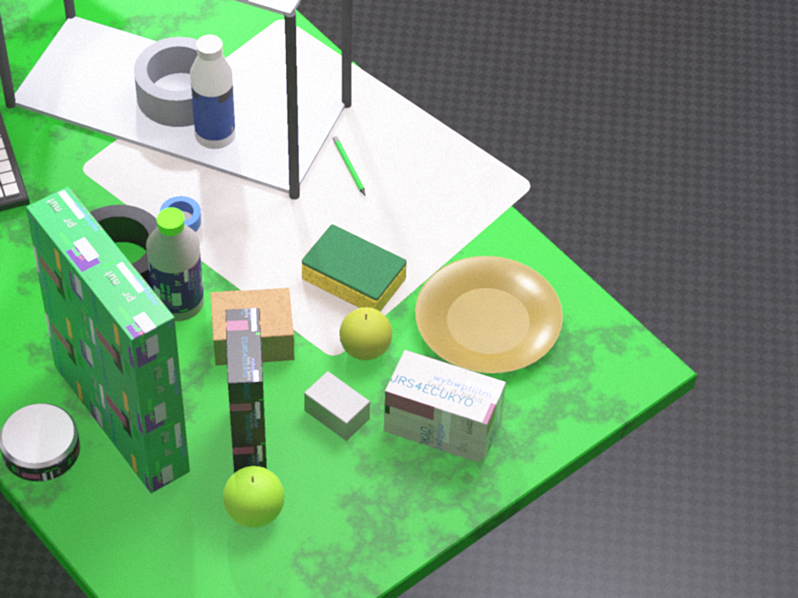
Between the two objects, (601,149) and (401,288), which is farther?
(601,149)

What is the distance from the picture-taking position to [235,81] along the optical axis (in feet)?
8.64

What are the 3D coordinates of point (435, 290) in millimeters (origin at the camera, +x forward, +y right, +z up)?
(2428, 42, 10)

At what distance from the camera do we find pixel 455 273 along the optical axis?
2.44m

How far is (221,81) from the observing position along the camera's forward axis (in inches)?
97.56

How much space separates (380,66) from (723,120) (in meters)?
0.58

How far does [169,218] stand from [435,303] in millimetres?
328

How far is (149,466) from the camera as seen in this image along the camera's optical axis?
7.297 ft

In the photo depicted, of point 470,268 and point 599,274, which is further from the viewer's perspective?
point 599,274

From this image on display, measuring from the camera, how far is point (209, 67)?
2.46 meters

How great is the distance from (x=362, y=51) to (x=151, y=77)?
971 millimetres

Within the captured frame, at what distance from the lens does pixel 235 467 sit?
2.26 metres

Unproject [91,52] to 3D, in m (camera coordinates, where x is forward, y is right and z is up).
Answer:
(2.658, -0.389, 0.312)

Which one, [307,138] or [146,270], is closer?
[146,270]

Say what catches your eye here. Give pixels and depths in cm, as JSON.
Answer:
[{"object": "plate", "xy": [489, 314], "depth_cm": 242.1}]

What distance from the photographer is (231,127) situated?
2.55m

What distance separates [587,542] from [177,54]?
0.91 m

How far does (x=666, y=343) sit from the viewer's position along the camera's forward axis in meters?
3.18
